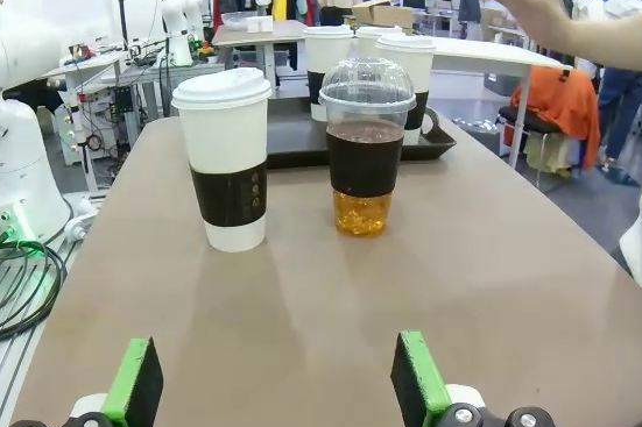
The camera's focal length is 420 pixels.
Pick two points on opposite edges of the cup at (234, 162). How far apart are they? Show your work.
True size ≈ 17.4 cm
Opposite edges: (217, 73), (252, 248)
Size in the image = √((252 − 217)² + (248 − 73)²) = 178 px
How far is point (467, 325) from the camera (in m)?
0.32
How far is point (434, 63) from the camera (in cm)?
177.1
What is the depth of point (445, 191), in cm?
51.5
